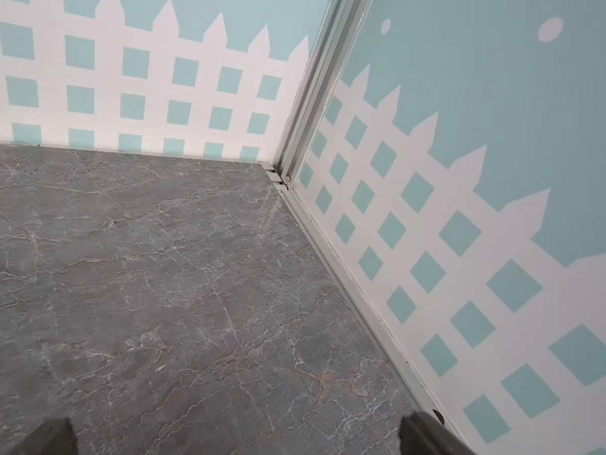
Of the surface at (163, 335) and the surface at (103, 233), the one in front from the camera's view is the surface at (163, 335).
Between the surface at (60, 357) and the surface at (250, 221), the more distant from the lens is the surface at (250, 221).
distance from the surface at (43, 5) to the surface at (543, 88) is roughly 0.46 meters
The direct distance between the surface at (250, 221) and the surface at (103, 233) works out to 0.17 meters.
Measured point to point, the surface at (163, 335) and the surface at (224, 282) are 0.08 meters apart.
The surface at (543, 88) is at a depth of 0.31 meters.
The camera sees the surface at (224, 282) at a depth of 0.32 meters.
